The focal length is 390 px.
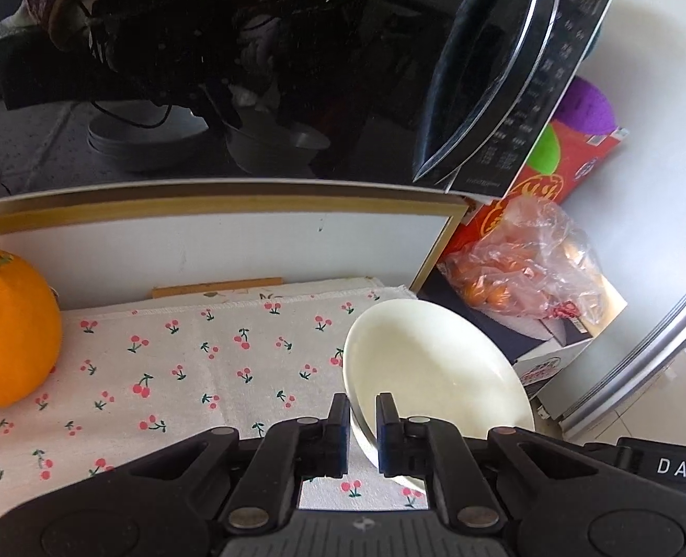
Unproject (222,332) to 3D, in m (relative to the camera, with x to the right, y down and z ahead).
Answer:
(-0.092, 0.040, 0.286)

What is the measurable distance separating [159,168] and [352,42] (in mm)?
128

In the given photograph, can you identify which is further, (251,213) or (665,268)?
(665,268)

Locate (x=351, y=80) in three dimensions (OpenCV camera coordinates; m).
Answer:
(0.004, -0.117, 0.209)

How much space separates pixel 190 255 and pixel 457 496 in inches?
11.16

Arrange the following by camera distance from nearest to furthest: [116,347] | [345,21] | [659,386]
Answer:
[345,21] < [116,347] < [659,386]

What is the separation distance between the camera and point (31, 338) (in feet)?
0.56

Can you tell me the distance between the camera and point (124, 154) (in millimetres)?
180

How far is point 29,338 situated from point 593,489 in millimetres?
260

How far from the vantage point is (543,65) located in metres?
0.24

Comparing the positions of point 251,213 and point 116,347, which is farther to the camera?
point 251,213

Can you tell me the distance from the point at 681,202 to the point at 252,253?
646 millimetres

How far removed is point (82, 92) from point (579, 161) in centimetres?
61.1

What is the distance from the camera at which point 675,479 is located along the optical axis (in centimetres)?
8.5

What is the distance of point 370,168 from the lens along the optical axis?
0.26 meters

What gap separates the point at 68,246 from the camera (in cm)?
23.5

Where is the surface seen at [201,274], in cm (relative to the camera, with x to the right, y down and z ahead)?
(-12.0, -0.5, 31.4)

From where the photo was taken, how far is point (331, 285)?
0.36m

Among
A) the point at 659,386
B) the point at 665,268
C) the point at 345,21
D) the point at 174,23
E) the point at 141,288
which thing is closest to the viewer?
the point at 174,23

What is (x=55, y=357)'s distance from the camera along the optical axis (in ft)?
0.65

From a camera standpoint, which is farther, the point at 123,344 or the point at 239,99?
the point at 123,344

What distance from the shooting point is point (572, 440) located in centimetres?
65.9

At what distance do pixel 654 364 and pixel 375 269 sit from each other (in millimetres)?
531
